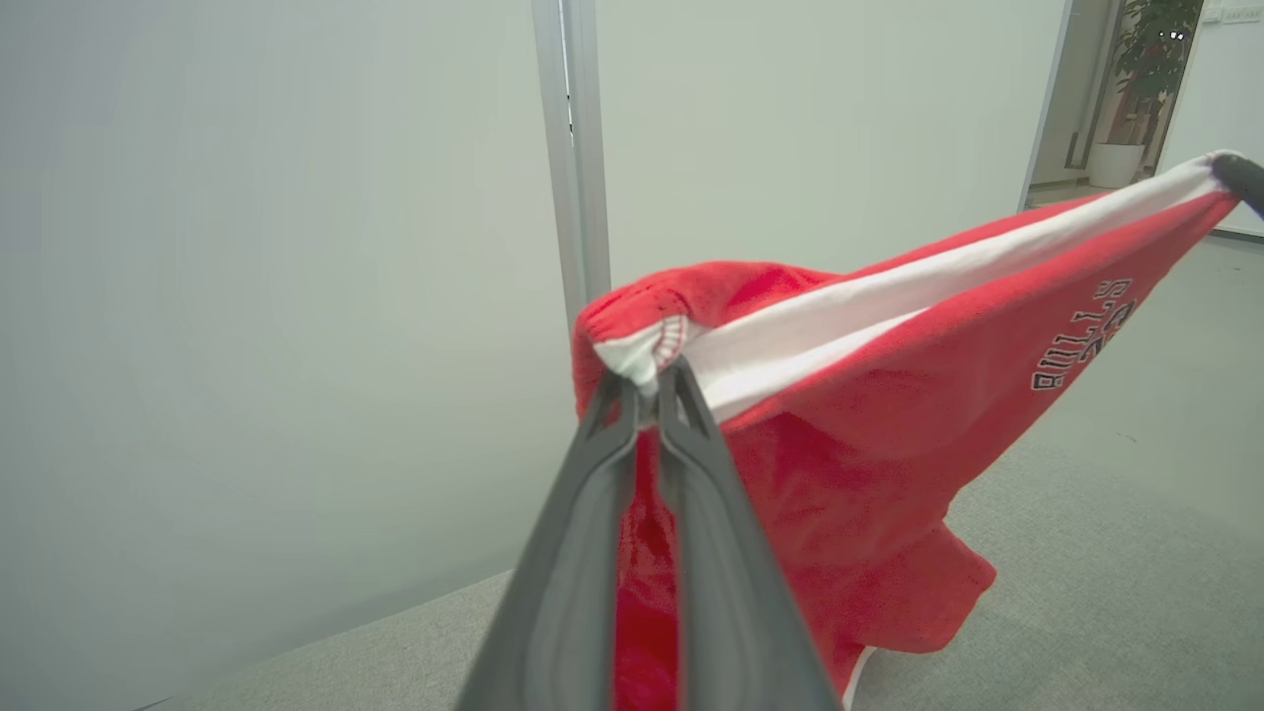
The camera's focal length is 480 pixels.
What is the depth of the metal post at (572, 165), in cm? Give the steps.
Real size ≈ 5.5 cm
Edge pixels: (550, 167), (603, 164)
Apparent size = √((603 - 550)² + (167 - 164)²) = 53 px
Depth = focal length × real size / apparent size = 480 × 5.5 / 53 = 49.8 cm
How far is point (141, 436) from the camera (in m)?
0.389
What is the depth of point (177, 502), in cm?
42.1
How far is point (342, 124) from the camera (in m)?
0.402
